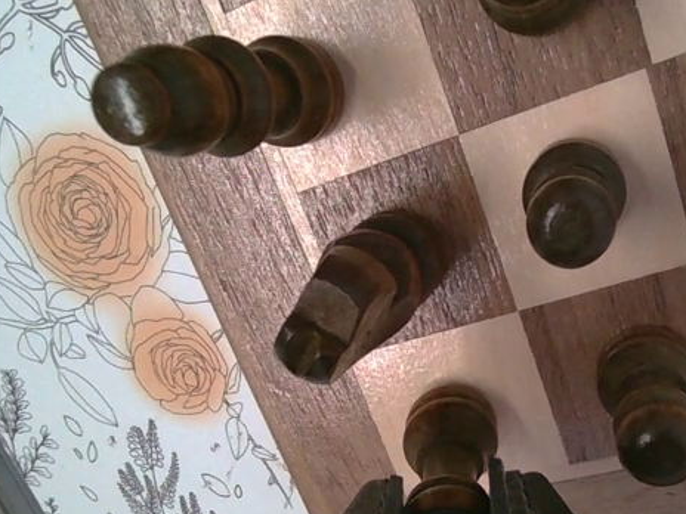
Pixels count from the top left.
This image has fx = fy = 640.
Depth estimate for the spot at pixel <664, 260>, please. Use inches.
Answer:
3.7 in
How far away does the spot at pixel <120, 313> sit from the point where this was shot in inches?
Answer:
6.5 in
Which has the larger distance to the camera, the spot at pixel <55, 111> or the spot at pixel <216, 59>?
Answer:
The spot at pixel <55, 111>
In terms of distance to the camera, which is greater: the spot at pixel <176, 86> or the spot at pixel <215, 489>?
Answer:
The spot at pixel <215, 489>
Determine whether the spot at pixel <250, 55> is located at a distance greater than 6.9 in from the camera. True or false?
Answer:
False
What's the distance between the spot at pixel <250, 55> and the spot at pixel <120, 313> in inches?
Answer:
3.9 in
